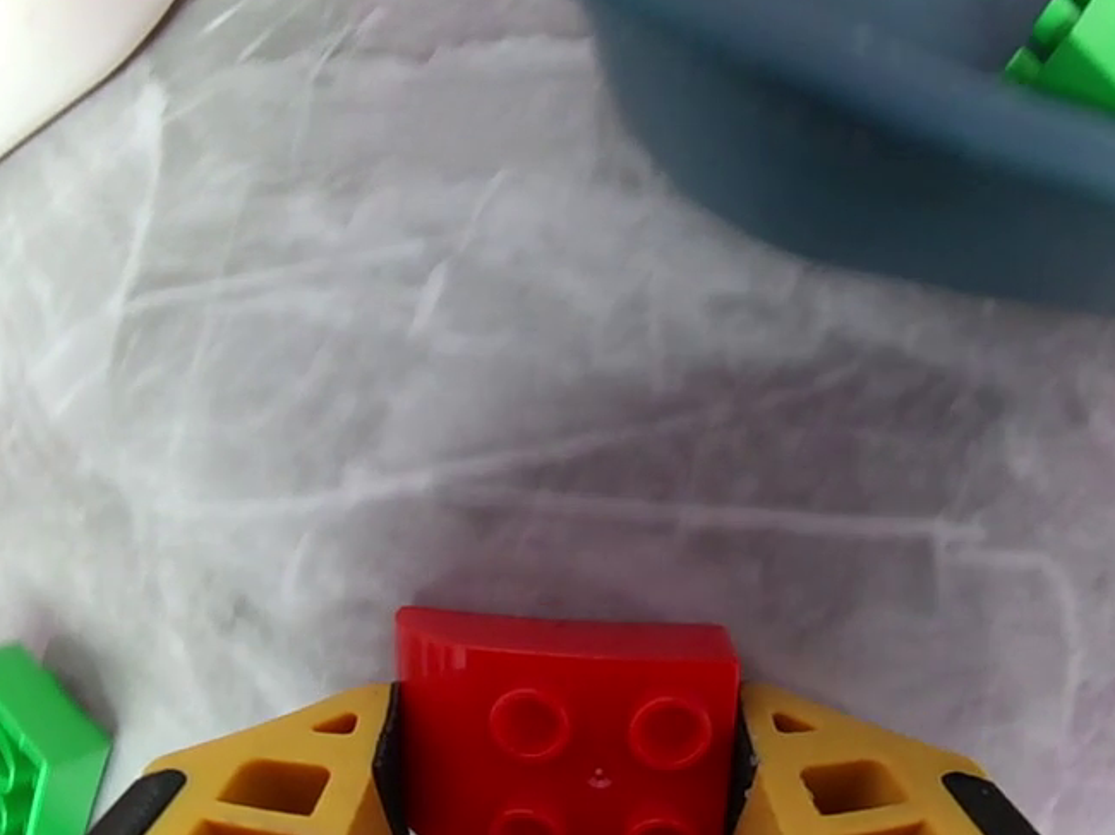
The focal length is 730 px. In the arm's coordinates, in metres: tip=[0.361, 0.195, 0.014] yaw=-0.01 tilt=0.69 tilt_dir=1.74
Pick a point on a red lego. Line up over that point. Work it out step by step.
Red lego: pixel (568, 695)
Where the gripper would land: (572, 721)
Error right in the picture ≈ 0.001 m
Error up in the picture ≈ 0.008 m
Picture right, in the arm's axes = (cos(yaw), sin(yaw)) = (cos(-0.01), sin(-0.01)) = (1.000, -0.010)
Picture up, in the arm's axes = (-sin(yaw), cos(yaw)) = (0.010, 1.000)
Move = error right * picture right + error up * picture up = 0.001 * (1.000, -0.010) + 0.008 * (0.010, 1.000) = (0.001, 0.008) m
Target = tip + move = (0.361, 0.195) + (0.001, 0.008) = (0.362, 0.203) m
Distance to move = sqrt(0.001^2 + 0.008^2) = 0.008 m
Lined up before moving (within 0.02 m)? 0.008 < 0.02, so yes
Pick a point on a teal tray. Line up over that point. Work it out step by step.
Teal tray: pixel (882, 180)
Where the gripper would land: (572, 721)
Error right in the picture ≈ 0.033 m
Error up in the picture ≈ 0.058 m
Picture right, in the arm's axes = (cos(yaw), sin(yaw)) = (cos(-0.01), sin(-0.01)) = (1.000, -0.010)
Picture up, in the arm's axes = (-sin(yaw), cos(yaw)) = (0.010, 1.000)
Move = error right * picture right + error up * picture up = 0.033 * (1.000, -0.010) + 0.058 * (0.010, 1.000) = (0.034, 0.058) m
Target = tip + move = (0.361, 0.195) + (0.034, 0.058) = (0.395, 0.253) m
Distance to move = sqrt(0.034^2 + 0.058^2) = 0.067 m
Lined up before moving (within 0.02 m)? 0.067 >= 0.02, so no
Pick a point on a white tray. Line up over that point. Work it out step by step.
White tray: pixel (9, 26)
Where the gripper would land: (572, 721)
Error right in the picture ≈ -0.101 m
Error up in the picture ≈ 0.112 m
Picture right, in the arm's axes = (cos(yaw), sin(yaw)) = (cos(-0.01), sin(-0.01)) = (1.000, -0.010)
Picture up, in the arm's axes = (-sin(yaw), cos(yaw)) = (0.010, 1.000)
Move = error right * picture right + error up * picture up = -0.101 * (1.000, -0.010) + 0.112 * (0.010, 1.000) = (-0.100, 0.113) m
Target = tip + move = (0.361, 0.195) + (-0.100, 0.113) = (0.261, 0.308) m
Distance to move = sqrt((-0.100)^2 + 0.113^2) = 0.151 m
Lined up before moving (within 0.02 m)? 0.151 >= 0.02, so no
